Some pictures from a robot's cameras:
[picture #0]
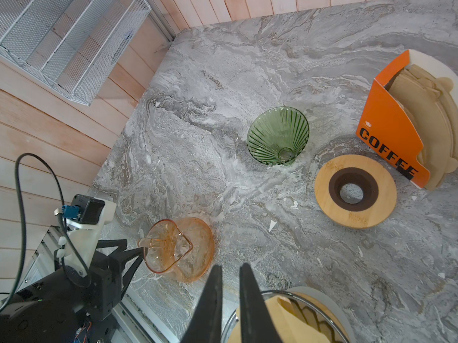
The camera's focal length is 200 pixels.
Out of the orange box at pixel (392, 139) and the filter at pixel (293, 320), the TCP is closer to the filter.
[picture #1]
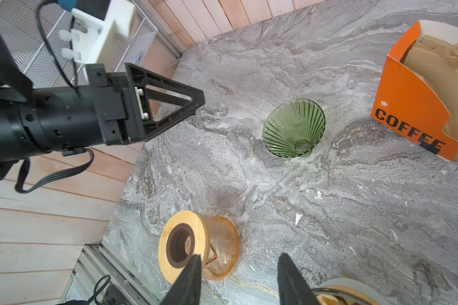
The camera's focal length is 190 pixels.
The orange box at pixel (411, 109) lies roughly 0.277 m from the fingertips.
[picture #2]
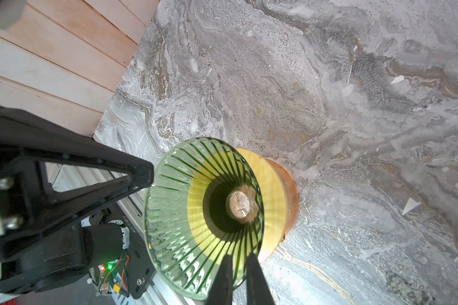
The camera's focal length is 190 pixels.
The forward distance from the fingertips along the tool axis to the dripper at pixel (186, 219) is 0.062 m.
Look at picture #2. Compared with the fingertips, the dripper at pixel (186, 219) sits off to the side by 0.043 m to the left.
